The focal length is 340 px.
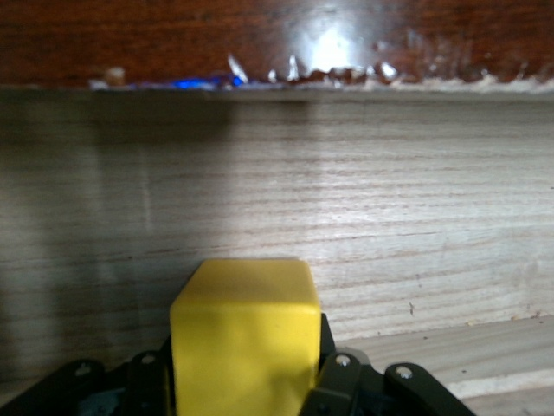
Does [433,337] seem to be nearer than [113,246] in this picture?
No

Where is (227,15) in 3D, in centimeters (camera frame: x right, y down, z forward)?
(-1.0, -3.6, 6.2)

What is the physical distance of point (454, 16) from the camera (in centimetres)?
6.8

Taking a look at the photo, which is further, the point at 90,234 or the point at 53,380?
the point at 90,234

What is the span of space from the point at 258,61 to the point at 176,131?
91 mm

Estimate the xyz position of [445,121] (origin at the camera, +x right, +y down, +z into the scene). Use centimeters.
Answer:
(8.2, -4.3, 16.5)

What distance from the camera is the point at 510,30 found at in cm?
7.0

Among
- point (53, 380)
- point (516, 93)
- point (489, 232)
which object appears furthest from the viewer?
point (489, 232)

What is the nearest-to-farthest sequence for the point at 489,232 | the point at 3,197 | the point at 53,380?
the point at 53,380
the point at 3,197
the point at 489,232

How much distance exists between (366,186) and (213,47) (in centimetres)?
11.8

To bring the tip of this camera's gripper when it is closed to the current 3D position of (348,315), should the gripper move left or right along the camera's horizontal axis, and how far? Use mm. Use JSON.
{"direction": "right", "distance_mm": 47}

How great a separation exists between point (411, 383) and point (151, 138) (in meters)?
0.13

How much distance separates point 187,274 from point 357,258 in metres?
0.08

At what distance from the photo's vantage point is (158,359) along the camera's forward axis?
0.12 metres

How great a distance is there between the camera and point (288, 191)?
0.16 m

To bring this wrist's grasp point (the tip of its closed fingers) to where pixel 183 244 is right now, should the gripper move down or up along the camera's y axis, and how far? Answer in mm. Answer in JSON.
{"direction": "up", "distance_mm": 43}

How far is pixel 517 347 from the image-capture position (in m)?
0.17

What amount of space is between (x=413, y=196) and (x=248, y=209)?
84 millimetres

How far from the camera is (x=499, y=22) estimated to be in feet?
0.23

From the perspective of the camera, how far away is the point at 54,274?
0.15 m

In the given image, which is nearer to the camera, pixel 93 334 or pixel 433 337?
pixel 93 334

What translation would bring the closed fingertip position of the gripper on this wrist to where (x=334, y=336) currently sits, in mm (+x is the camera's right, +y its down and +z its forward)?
(40, 8, 14)

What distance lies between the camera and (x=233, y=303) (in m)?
0.11

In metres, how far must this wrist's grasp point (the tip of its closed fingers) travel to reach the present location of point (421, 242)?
0.10

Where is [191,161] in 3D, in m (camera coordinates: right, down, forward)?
(-0.039, -0.021, 0.149)

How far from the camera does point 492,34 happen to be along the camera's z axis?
7.0cm

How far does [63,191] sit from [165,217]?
0.143 feet
